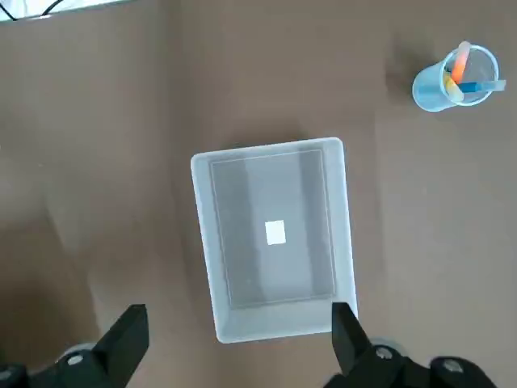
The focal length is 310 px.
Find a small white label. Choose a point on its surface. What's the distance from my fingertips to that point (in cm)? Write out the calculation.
Where the fingertips would meet: at (242, 305), depth ≈ 15.6 cm
Small white label: at (275, 232), depth ≈ 60.3 cm
Forward = object depth − fingertip depth = 60.3 − 15.6 = 44.7 cm
Right of the fingertips ≈ 4.0 cm
Down from the fingertips ≈ 1.6 cm
Total distance = √(forward² + right² + down²) = √(44.7² + 4.0² + 1.6²) = 44.9 cm
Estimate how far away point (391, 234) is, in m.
0.600
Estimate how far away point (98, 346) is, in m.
0.107
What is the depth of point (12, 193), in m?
0.600
